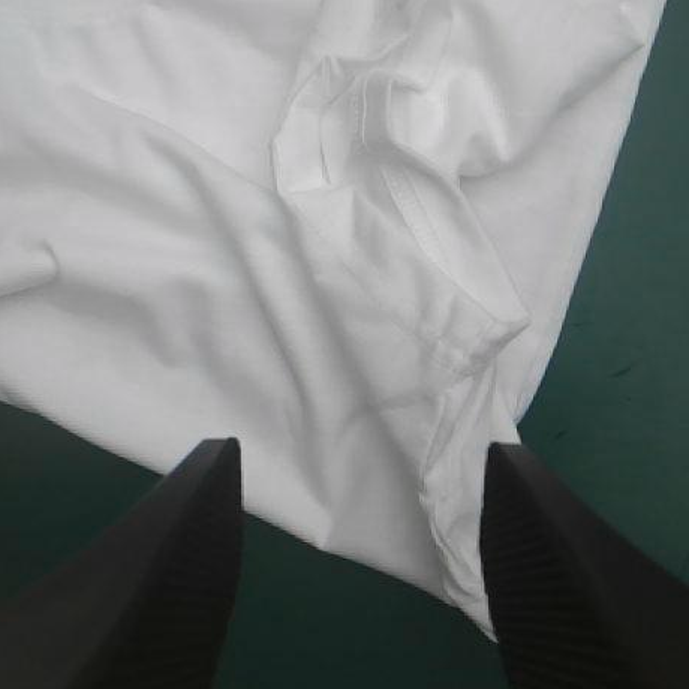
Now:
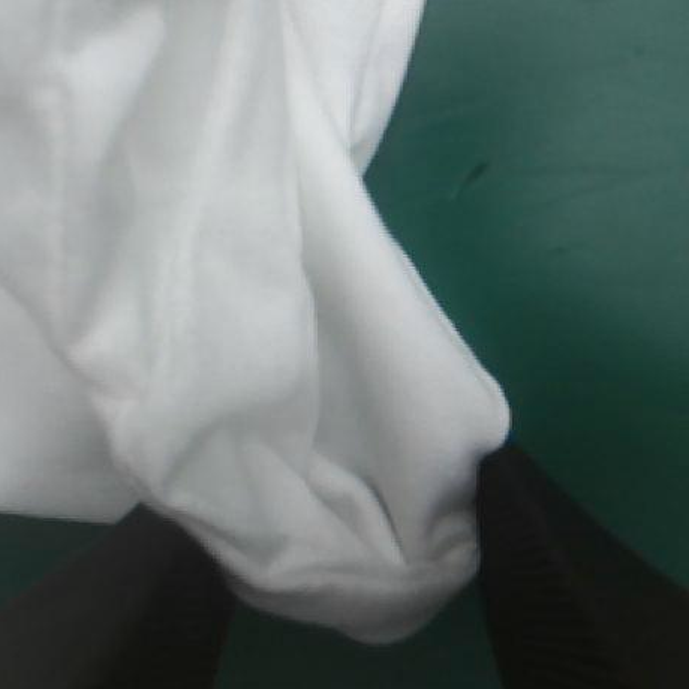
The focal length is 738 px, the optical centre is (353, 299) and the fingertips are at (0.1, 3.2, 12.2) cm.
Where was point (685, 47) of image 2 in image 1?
[644, 399]
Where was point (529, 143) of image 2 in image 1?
[581, 427]
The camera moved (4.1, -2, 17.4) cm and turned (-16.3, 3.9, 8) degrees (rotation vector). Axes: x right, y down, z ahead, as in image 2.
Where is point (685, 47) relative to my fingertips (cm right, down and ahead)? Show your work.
Match in image 1: (644, 399)
Lens distortion: small
With the camera's turn undone = (644, 399) rotated by (16.3, -3.9, -8) degrees = (586, 151)
Shift in y = 151 - 47 = 104 px
Pixels from centre = 151 - 299 = -148 px
Depth = (focal length × move down - pixels from centre × move ahead) / shift = (738 × (-2) - (-148) × 17.4) / 104 = (-1476 - (-2575.2)) / 104 = 1099.2 / 104 = 10.6 cm
Right of the camera = (x - centre x) × depth / focal length = (685 - 353) × 10.6 / 738 = 4.8 cm
Down from the camera = (y - centre y) × depth / focal length = (47 - 299) × 10.6 / 738 = -3.6 cm
From the fingertips = (right, down, depth) - fingertips = (4.8, -3.6, 10.6) - (0.1, 3.2, 12.2) = (4.7, -6.8, -1.6) cm
Between the fingers? no
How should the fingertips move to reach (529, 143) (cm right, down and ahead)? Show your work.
Match in image 1: (581, 427)
Lens distortion: small
With the camera's turn undone = (581, 427) rotated by (16.3, -3.9, -8) degrees = (527, 187)
Shift in y = 187 - 143 = 44 px
Pixels from centre = 187 - 299 = -112 px
Depth = (focal length × move down - pixels from centre × move ahead) / shift = (738 × (-2) - (-112) × 17.4) / 44 = (-1476 - (-1948.8)) / 44 = 472.8 / 44 = 10.7 cm
Right of the camera = (x - centre x) × depth / focal length = (529 - 353) × 10.7 / 738 = 2.6 cm
Down from the camera = (y - centre y) × depth / focal length = (143 - 299) × 10.7 / 738 = -2.3 cm
From the fingertips = (right, down, depth) - fingertips = (2.6, -2.3, 10.7) - (0.1, 3.2, 12.2) = (2.5, -5.5, -1.5) cm
Between the fingers? no
